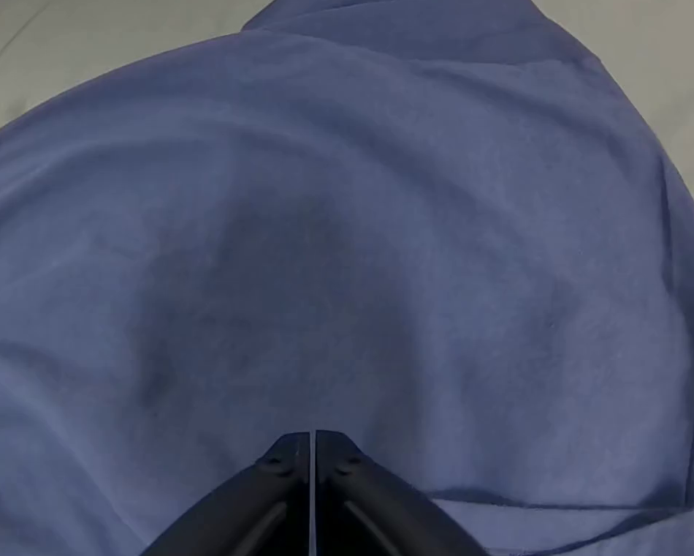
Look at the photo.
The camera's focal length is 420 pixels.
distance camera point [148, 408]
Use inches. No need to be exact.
Depth: 6 in.
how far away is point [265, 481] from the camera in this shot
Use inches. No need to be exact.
It's roughly 3 in from the lens.
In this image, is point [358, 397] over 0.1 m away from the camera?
yes
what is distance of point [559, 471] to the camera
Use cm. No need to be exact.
Close to 12 cm.
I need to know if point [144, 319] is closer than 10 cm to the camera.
no
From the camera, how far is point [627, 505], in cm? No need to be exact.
Roughly 11 cm from the viewpoint.
